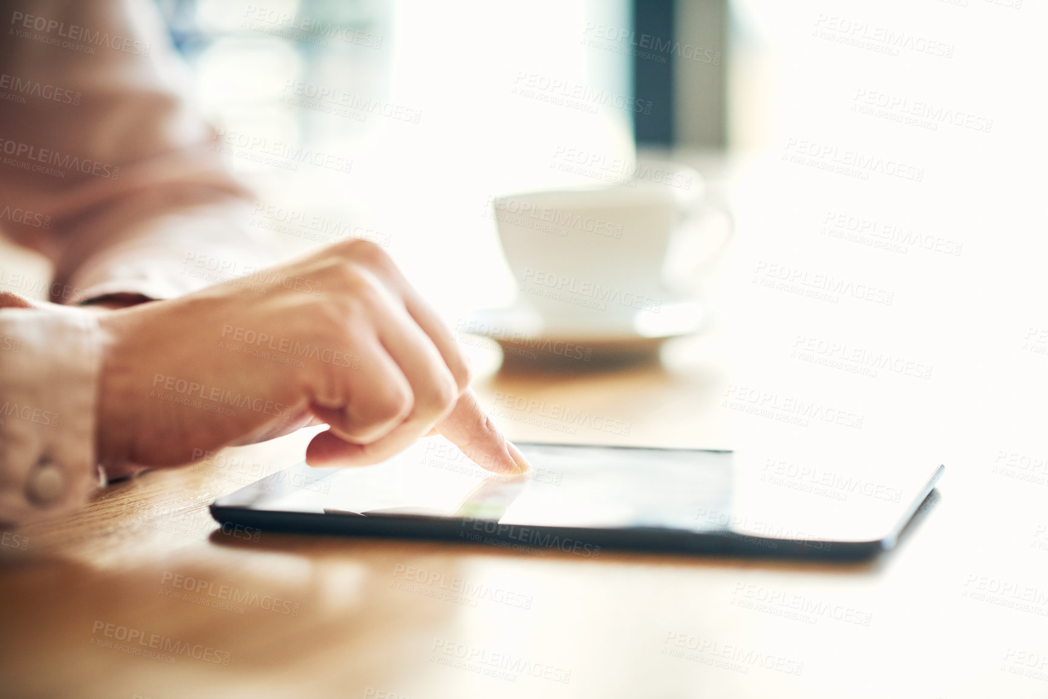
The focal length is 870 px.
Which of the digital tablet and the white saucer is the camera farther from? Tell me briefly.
The white saucer, it's more distant.
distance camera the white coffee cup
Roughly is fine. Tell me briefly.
That's 0.50 m.
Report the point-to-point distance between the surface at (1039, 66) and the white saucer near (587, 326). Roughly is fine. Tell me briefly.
They're about 0.51 m apart.
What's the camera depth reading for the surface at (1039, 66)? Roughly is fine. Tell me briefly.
Roughly 0.73 m.
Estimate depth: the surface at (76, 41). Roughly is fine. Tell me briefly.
The surface at (76, 41) sits about 0.55 m away.
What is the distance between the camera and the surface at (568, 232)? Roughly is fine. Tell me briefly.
0.50 m.
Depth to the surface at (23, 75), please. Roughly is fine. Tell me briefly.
0.54 m.
